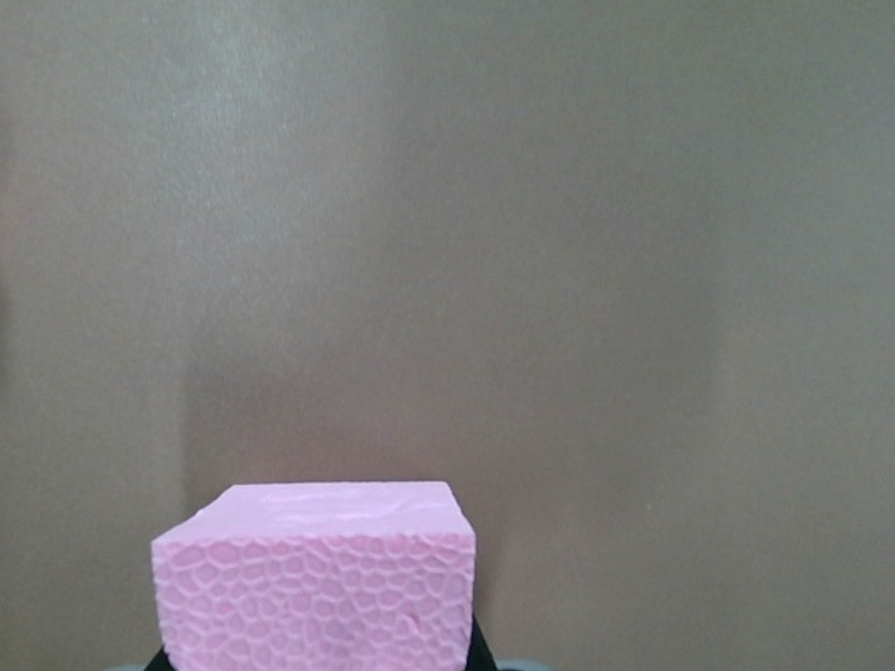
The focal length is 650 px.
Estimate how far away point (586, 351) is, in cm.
18.0
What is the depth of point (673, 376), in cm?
18.1
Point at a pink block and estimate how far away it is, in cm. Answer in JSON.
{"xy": [316, 602], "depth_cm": 11.6}
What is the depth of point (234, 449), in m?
0.180
